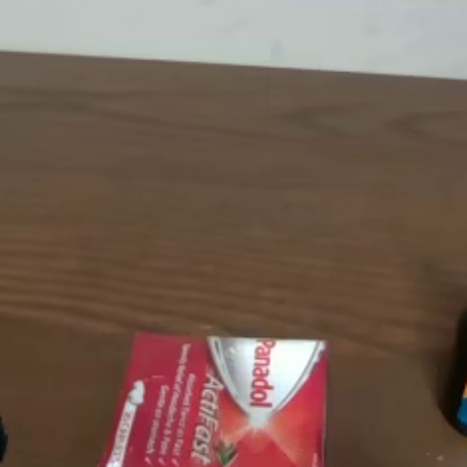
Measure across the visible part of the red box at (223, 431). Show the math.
Physical size ≈ 8.0 cm
Opposite edges: (117, 429), (325, 433)
Apparent size = √((325 − 117)² + (433 − 429)²) = 208 px
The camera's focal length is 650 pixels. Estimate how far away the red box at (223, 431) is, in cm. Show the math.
Distance from the camera = focal length × physical size / apparent size = 650 × 8.0 / 208 = 25.0 cm
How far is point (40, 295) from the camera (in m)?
0.35
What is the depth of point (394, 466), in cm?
27.4
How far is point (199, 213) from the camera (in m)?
0.42
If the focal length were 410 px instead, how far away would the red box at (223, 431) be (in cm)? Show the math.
Distance from the camera = focal length × physical size / apparent size = 410 × 8.0 / 208 = 15.8 cm
